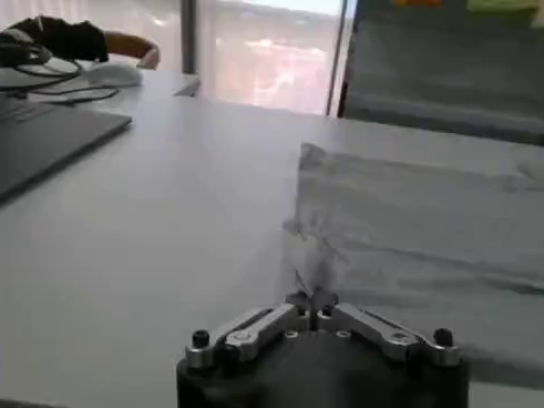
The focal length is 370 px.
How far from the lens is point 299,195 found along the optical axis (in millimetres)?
381

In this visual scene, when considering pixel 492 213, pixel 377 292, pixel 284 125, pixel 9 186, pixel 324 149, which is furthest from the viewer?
pixel 284 125

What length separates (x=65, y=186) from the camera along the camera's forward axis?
35.9 centimetres

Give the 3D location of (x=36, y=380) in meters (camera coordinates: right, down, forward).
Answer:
(-0.118, 0.089, 0.186)

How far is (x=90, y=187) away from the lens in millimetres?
361

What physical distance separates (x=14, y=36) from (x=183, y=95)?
1147 millimetres

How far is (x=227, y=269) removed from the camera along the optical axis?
27.1 centimetres

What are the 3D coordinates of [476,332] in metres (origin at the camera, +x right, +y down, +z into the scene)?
(0.136, 0.085, 0.235)

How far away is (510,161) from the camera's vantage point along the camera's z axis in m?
0.564

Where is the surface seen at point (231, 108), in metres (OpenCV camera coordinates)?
(-0.072, -0.170, 0.656)

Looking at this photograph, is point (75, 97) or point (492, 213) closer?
point (492, 213)

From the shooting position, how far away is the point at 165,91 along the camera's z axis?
0.724 metres

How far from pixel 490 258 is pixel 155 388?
0.932ft

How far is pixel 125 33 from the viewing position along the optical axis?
1654 mm

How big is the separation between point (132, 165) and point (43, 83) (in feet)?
1.262

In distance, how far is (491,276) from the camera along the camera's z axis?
0.288 m

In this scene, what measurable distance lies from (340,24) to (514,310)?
4.913 ft

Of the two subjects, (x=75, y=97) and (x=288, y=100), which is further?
(x=288, y=100)

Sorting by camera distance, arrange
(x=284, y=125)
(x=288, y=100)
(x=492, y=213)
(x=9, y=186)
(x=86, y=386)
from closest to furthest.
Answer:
(x=86, y=386), (x=9, y=186), (x=492, y=213), (x=284, y=125), (x=288, y=100)

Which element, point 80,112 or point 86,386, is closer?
point 86,386

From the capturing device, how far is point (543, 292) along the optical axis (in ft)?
0.885

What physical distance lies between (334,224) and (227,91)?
163.2cm

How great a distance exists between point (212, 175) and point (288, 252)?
0.158m
